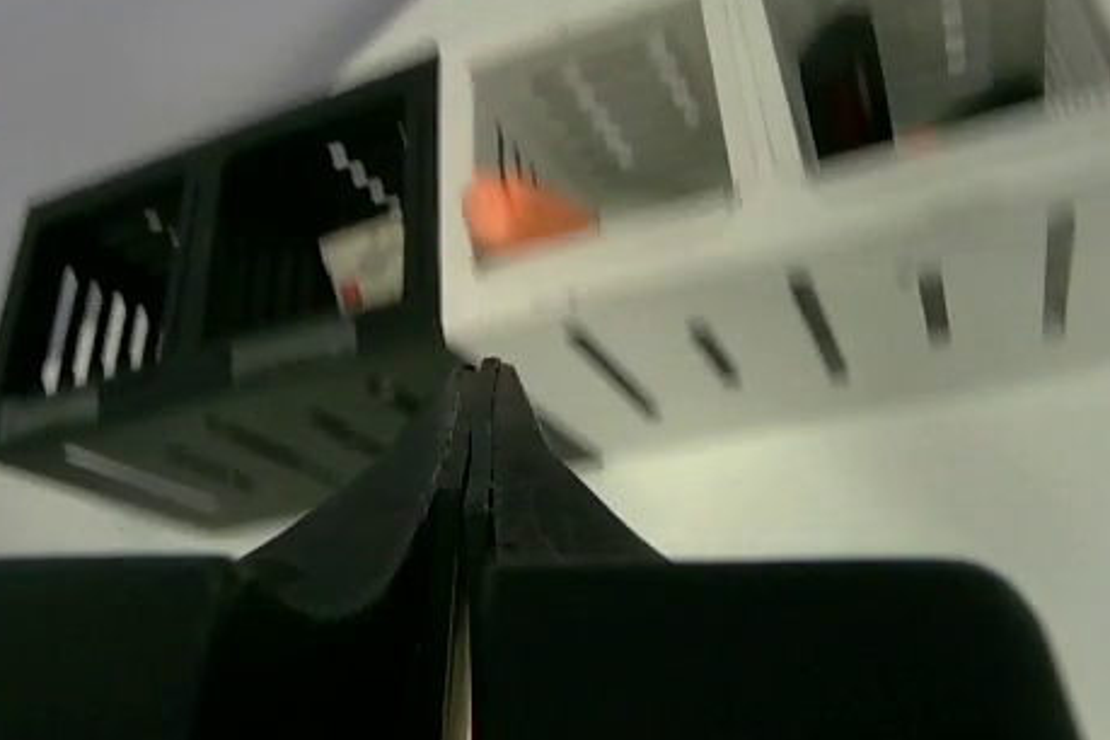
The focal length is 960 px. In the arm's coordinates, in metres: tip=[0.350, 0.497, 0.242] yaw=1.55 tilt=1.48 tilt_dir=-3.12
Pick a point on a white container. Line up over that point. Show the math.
White container: at (898, 233)
Where the gripper would land: (771, 653)
Gap right in the image ~ 0.067 m
Gap up in the image ~ 0.063 m
Image right, in the arm's axes = (cos(yaw), sin(yaw)) = (cos(1.55), sin(1.55)) = (0.021, 1.000)
Image up, in the arm's axes = (-sin(yaw), cos(yaw)) = (-1.000, 0.021)
Move = gap right * image right + gap up * image up = 0.067 * (0.021, 1.000) + 0.063 * (-1.000, 0.021) = (-0.062, 0.068) m
Goal = tip + move = (0.350, 0.497) + (-0.062, 0.068) = (0.288, 0.565) m
Distance to move = sqrt((-0.062)**2 + 0.068**2) = 0.092 m
Lined up before moving (within 0.02 m)? 0.092 >= 0.02, so no
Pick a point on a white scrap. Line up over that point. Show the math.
White scrap: at (361, 257)
Where the gripper would land: (771, 653)
Gap right in the image ~ -0.113 m
Gap up in the image ~ 0.133 m
Image right, in the arm's axes = (cos(yaw), sin(yaw)) = (cos(1.55), sin(1.55)) = (0.021, 1.000)
Image up, in the arm's axes = (-sin(yaw), cos(yaw)) = (-1.000, 0.021)
Move = gap right * image right + gap up * image up = -0.113 * (0.021, 1.000) + 0.133 * (-1.000, 0.021) = (-0.135, -0.110) m
Goal = tip + move = (0.350, 0.497) + (-0.135, -0.110) = (0.215, 0.387) m
Distance to move = sqrt((-0.135)**2 + (-0.110)**2) = 0.174 m
Lined up before moving (within 0.02 m)? 0.174 >= 0.02, so no
